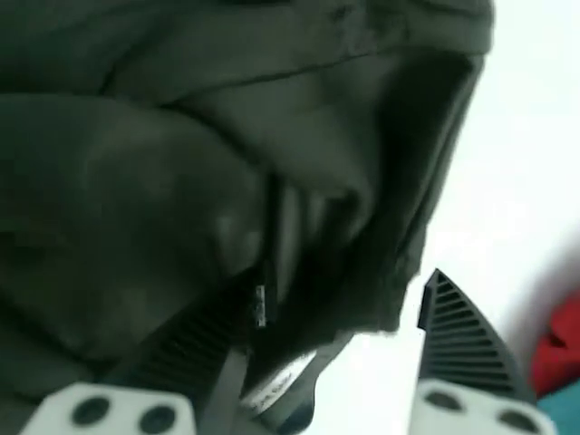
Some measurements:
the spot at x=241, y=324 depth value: 104 mm.
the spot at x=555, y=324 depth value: 142 mm.
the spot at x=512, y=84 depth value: 118 mm.
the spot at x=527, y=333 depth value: 156 mm.
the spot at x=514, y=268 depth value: 143 mm.
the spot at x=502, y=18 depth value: 111 mm.
